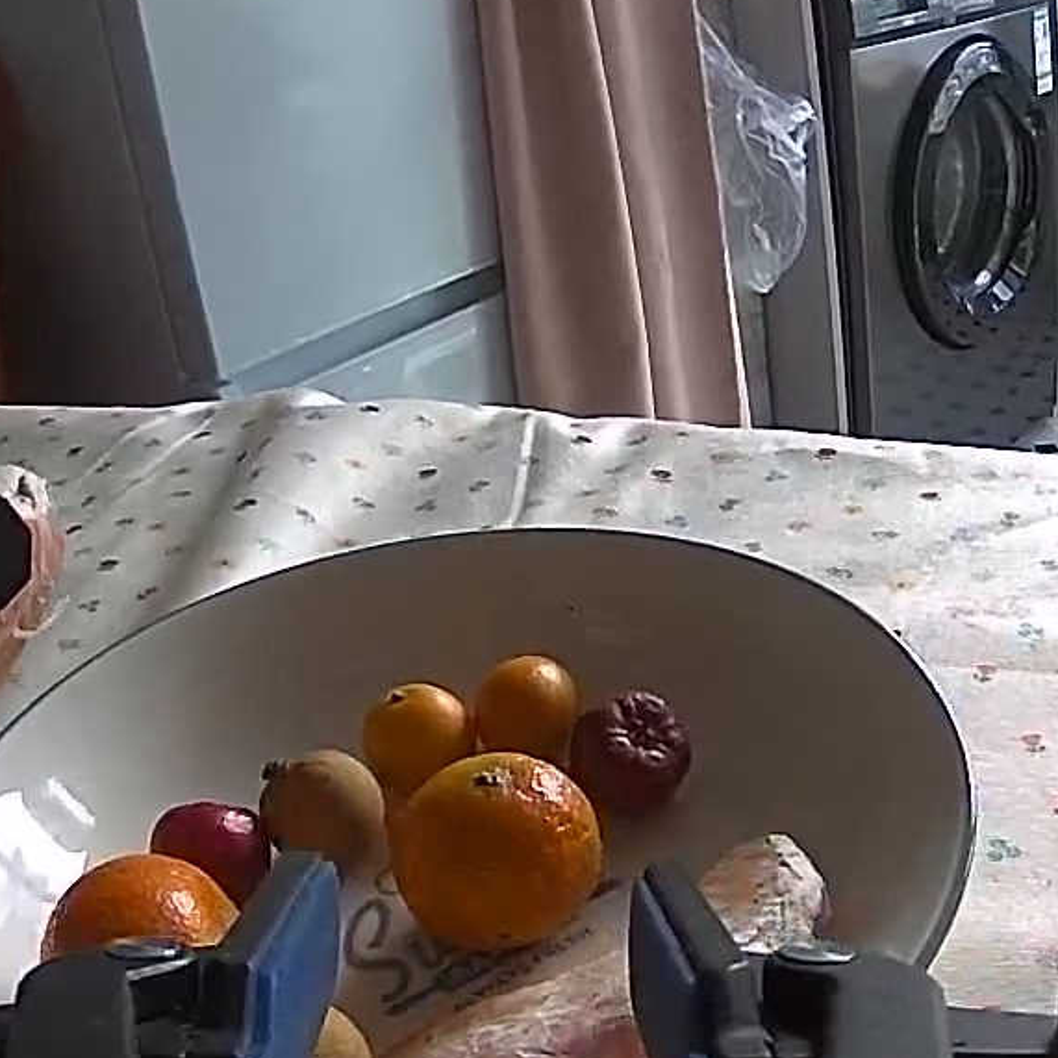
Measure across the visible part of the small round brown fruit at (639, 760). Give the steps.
Physical span: about 2.5 cm
Edge pixels: (589, 710), (673, 793)
Span in the image = sqrt((673 - 589)^2 + (793 - 710)^2) = 118 px
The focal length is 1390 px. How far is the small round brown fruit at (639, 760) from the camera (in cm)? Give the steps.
Depth = focal length * physical span / span in the image = 1390 * 2.5 / 118 = 29.4 cm
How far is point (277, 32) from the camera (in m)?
1.056
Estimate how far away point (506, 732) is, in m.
0.307
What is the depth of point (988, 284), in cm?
185.6
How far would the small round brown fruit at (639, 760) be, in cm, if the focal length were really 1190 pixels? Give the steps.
Depth = focal length * physical span / span in the image = 1190 * 2.5 / 118 = 25.2 cm
